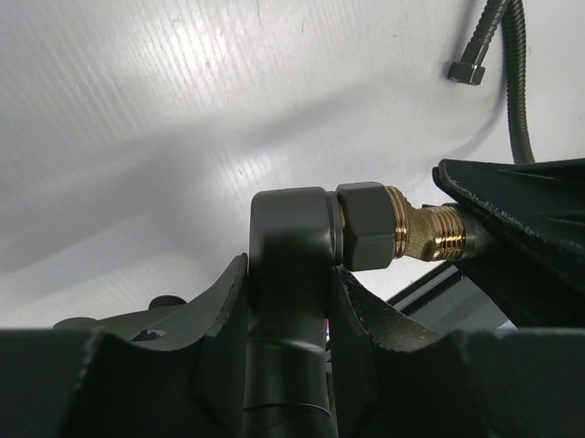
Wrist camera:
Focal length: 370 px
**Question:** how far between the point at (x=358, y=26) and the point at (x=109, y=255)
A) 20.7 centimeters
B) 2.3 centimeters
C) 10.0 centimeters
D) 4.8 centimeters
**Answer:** A)

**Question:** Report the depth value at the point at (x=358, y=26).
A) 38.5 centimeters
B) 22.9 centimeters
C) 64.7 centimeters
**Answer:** B)

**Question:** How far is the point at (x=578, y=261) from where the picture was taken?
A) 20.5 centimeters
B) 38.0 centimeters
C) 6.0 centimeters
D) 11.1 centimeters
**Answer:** D)

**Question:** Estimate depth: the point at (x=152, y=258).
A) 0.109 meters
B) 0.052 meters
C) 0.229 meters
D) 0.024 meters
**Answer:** C)

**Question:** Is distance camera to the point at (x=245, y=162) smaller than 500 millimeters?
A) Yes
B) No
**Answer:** A)

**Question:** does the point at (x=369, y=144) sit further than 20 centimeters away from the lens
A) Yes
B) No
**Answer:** A)

